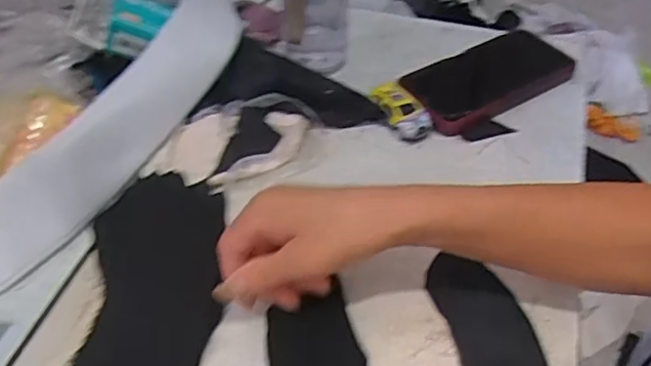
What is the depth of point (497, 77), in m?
0.54
